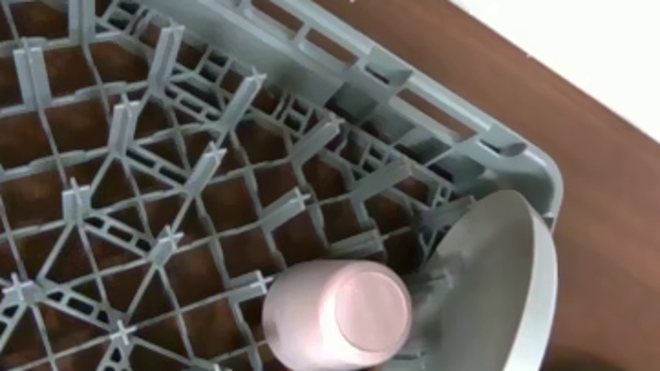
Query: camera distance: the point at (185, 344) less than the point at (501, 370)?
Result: No
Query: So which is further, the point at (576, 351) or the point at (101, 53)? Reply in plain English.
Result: Given the point at (576, 351) and the point at (101, 53), the farther one from the lens is the point at (576, 351).
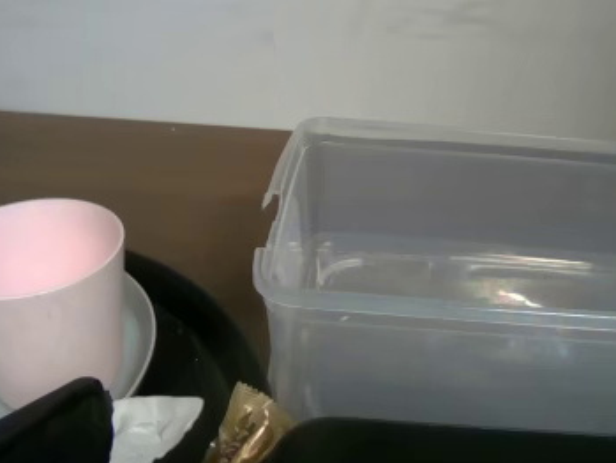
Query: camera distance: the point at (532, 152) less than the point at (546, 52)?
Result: Yes
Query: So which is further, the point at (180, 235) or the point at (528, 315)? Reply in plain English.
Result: Given the point at (180, 235) and the point at (528, 315), the farther one from the lens is the point at (180, 235).
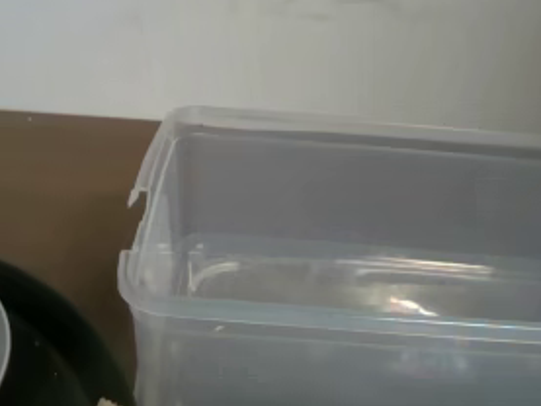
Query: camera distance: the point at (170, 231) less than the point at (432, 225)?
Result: Yes
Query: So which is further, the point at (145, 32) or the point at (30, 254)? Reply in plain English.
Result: Given the point at (145, 32) and the point at (30, 254), the farther one from the lens is the point at (145, 32).
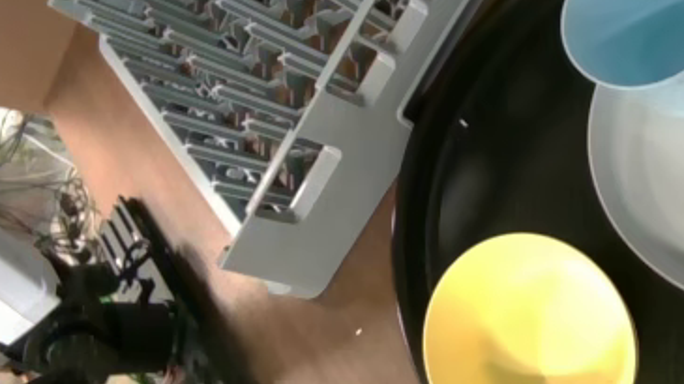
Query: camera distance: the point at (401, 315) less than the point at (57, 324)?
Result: Yes
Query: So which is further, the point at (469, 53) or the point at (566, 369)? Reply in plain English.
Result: Given the point at (469, 53) and the point at (566, 369), the farther one from the lens is the point at (469, 53).
